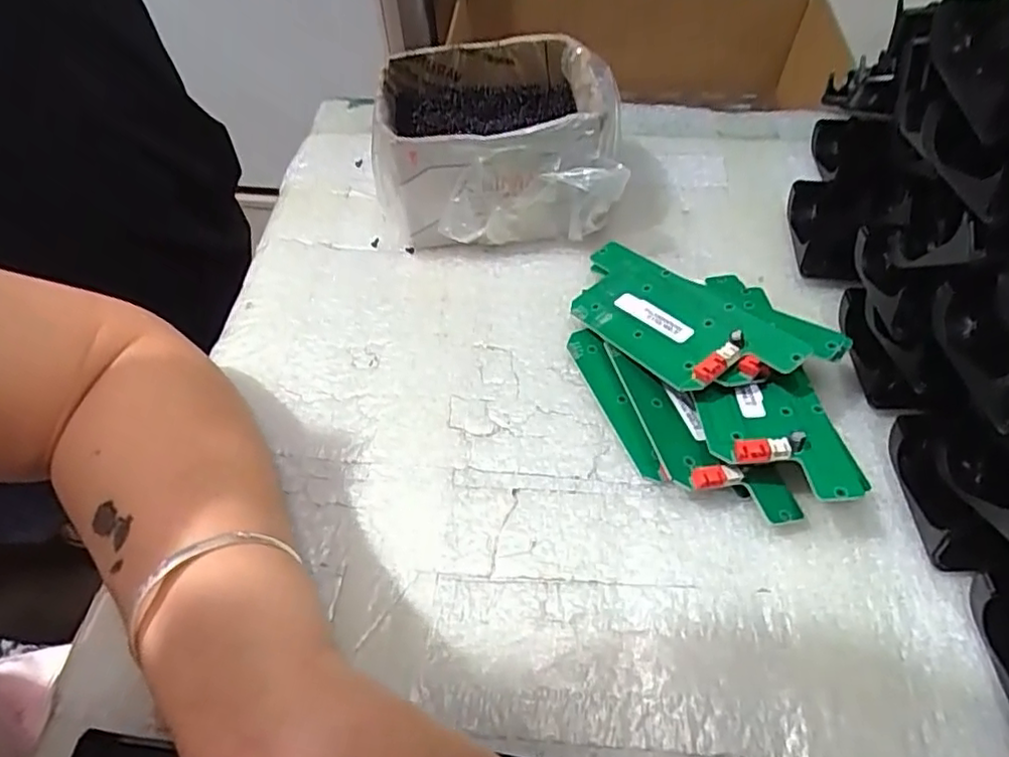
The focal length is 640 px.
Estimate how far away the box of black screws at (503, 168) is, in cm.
38.5
